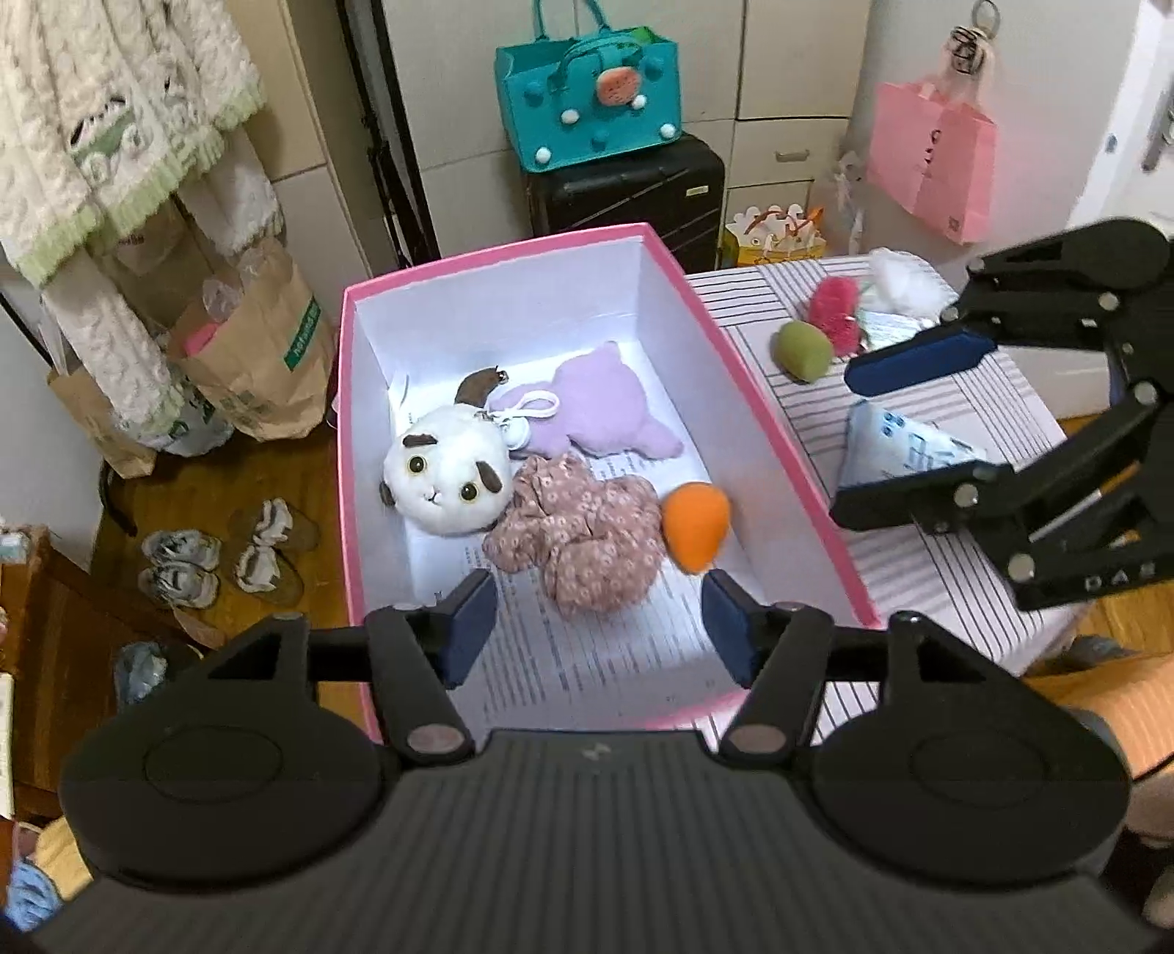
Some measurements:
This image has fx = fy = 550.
Which direction, as seen by the camera, would carry the purple plush toward the blue-printed packet located at <902, 448> rather than away from it: left or right?
Answer: Right.
With the camera looking straight north, which compass direction, west or east, leads from the floral cloth scrunchie toward the green sponge located at <803, 351>?
Answer: East.
To crop this photo so the floral cloth scrunchie stays in but the blue-printed packet located at <902, 448> is cut off, which side should I trim from, left or right?
Answer: Right.
